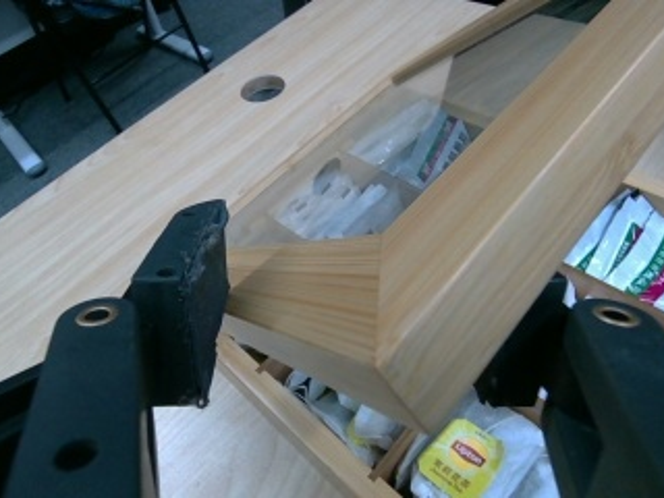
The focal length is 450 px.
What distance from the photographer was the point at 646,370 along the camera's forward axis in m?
0.063

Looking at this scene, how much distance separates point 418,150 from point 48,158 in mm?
1711

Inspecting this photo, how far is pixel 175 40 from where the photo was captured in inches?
74.20

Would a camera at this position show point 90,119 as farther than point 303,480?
Yes

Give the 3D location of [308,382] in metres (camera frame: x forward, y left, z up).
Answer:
(0.220, 0.012, -0.066)

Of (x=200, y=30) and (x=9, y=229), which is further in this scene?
(x=200, y=30)

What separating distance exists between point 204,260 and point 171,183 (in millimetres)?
356

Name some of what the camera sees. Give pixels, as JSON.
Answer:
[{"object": "smooth bamboo lid", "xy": [480, 218]}]

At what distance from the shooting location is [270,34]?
0.557m

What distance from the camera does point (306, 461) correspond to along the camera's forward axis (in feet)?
0.846

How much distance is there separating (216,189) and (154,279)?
338 millimetres

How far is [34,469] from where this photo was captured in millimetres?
45

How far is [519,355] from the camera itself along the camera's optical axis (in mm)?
85

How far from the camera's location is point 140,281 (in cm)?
7.6

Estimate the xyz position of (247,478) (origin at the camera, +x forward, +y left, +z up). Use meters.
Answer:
(0.255, 0.049, -0.132)

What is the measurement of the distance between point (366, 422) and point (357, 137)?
18.4 centimetres

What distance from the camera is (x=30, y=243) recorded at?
388 millimetres

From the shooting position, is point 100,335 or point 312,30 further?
point 312,30
